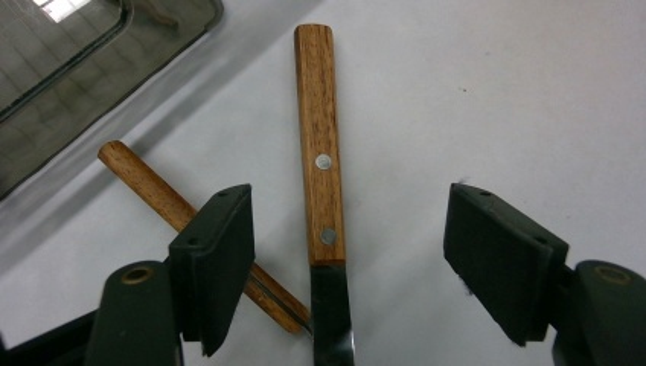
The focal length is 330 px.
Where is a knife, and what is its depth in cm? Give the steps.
Position in the image: (313, 34)
Endpoints: (305, 196), (340, 194)
Size in the image = √((340 − 305)² + (196 − 194)²) = 35 px
Real size ≈ 1.3 cm
Distance = focal length × real size / size in the image = 330 × 1.3 / 35 = 12.3 cm
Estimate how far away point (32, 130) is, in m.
0.119
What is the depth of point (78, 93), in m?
0.122
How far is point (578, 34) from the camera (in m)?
0.147
